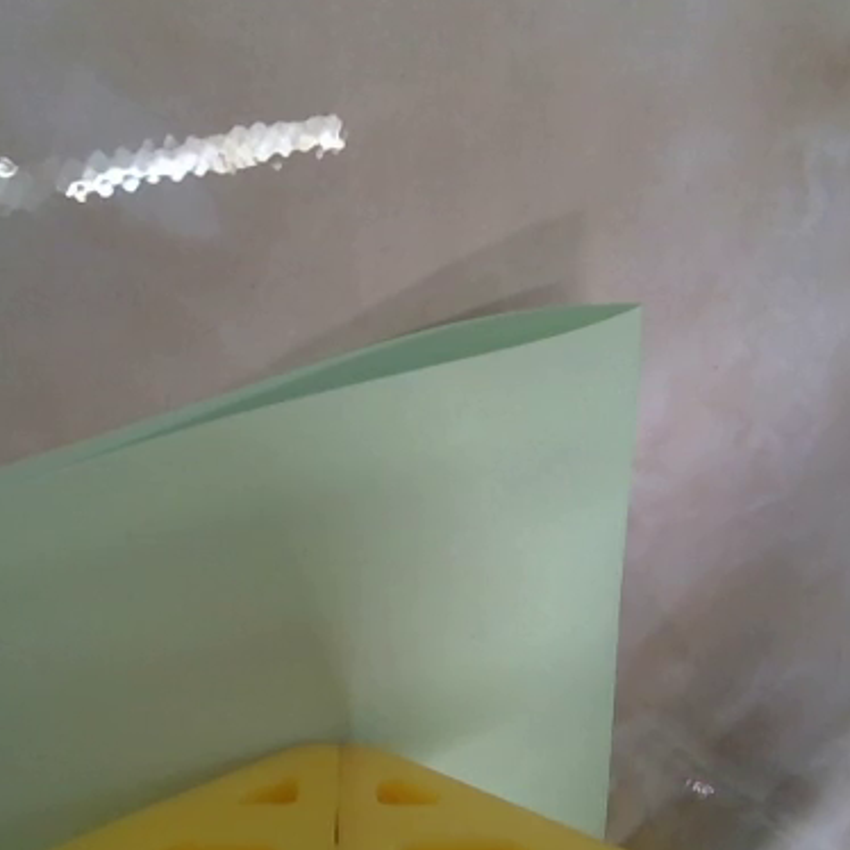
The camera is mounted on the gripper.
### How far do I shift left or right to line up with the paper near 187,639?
1.3 cm to the left.

